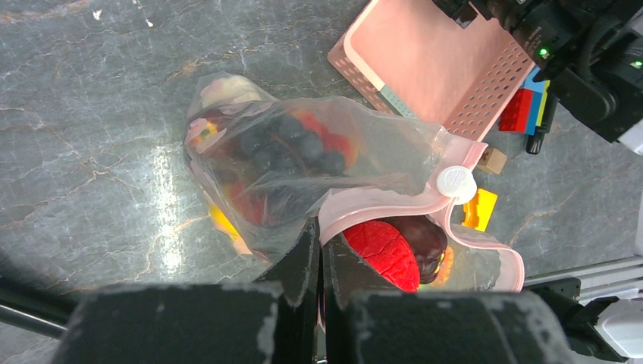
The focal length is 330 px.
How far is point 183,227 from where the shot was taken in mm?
388

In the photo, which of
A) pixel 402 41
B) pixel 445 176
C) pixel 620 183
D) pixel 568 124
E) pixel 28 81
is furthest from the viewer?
pixel 620 183

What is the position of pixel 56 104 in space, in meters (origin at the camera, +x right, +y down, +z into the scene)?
(-0.276, -0.080, 0.331)

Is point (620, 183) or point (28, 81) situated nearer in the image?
point (28, 81)

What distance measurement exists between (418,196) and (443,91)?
0.374m

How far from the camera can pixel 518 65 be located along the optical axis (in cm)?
42.3

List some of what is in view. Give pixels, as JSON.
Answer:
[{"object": "zip-top bag", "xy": [395, 155]}]

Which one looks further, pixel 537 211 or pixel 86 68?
pixel 537 211

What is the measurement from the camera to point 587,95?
0.927 ft

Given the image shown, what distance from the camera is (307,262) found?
9.3cm

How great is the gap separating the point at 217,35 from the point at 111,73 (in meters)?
0.118

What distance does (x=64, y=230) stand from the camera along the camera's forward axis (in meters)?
0.350

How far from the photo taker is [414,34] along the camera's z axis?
0.440 m

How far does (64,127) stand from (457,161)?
1.259ft

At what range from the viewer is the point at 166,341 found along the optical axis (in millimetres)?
30

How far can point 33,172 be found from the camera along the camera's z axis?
0.334m

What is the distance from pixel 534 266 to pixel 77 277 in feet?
2.263

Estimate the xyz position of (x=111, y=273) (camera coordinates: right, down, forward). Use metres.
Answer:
(-0.245, 0.103, 0.370)
